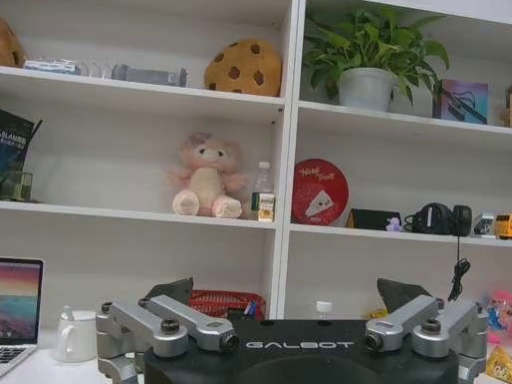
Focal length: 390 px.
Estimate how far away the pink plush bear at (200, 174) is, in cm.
116.0
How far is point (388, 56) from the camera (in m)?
1.116
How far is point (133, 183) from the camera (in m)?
1.250
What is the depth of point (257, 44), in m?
1.209
